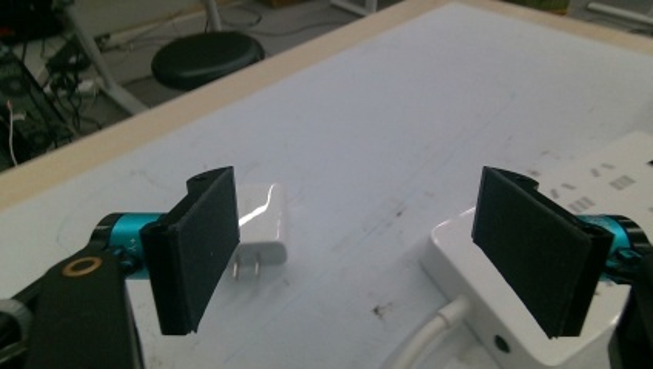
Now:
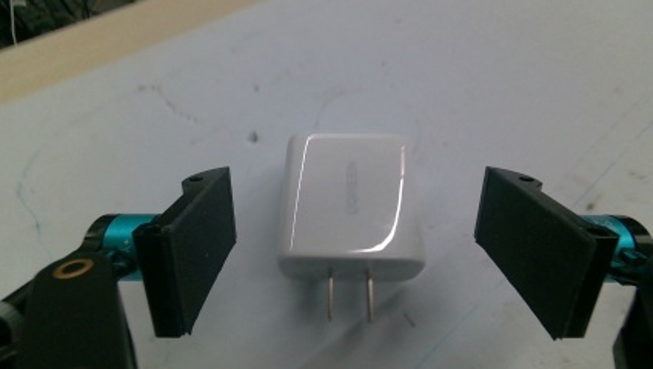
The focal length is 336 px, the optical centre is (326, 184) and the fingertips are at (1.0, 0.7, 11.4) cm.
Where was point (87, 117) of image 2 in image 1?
[98, 193]
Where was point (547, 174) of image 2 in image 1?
[374, 198]
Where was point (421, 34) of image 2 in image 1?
[309, 123]
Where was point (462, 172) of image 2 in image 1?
[325, 203]
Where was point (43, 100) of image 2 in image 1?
[70, 185]
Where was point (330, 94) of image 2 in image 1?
[250, 165]
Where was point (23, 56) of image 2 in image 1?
[54, 159]
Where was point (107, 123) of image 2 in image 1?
[111, 196]
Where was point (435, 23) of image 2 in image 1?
[318, 116]
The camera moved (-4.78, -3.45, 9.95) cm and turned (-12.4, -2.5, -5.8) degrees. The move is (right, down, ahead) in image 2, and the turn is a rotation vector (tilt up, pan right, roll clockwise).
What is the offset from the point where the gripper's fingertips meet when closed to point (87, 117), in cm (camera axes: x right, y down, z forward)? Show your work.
In image 1: (98, 193)
Lens distortion: small
With the camera's turn undone = (98, 193) rotated by (12.4, 2.5, 5.8) degrees = (117, 98)
Parallax in x = 117 - 87 = 30 px
Pixels from centre = 117 - 326 = -209 px
Depth = (focal length × move right - pixels from centre × move ahead) / parallax = (336 × (-4.78) - (-209) × 9.95) / 30 = (-1606.08 - (-2079.55)) / 30 = 473.47 / 30 = 15.8 cm
Right of the camera ≈ -11.5 cm
Down from the camera ≈ -3.2 cm
From the fingertips = (right, down, depth) - fingertips = (-11.5, -3.2, 15.8) - (1.0, 0.7, 11.4) = (-12.5, -3.9, 4.4) cm
Between the fingers? no
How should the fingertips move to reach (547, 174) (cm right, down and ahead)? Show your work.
In image 1: (374, 198)
Lens distortion: small
With the camera's turn undone = (374, 198) rotated by (12.4, 2.5, 5.8) degrees = (392, 130)
Parallax in x = 392 - 547 = -155 px
Pixels from centre = 392 - 326 = 66 px
Depth = (focal length × move right - pixels from centre × move ahead) / parallax = (336 × (-4.78) - 66 × 9.95) / (-155) = (-1606.08 - 656.7) / (-155) = -2262.78 / (-155) = 14.6 cm
Right of the camera = (x - centre x) × depth / focal length = (547 - 326) × 14.6 / 336 = 9.6 cm
Down from the camera = (y - centre y) × depth / focal length = (174 - 184) × 14.6 / 336 = -0.4 cm
From the fingertips = (right, down, depth) - fingertips = (9.6, -0.4, 14.6) - (1.0, 0.7, 11.4) = (8.6, -1.1, 3.2) cm
Between the fingers? no
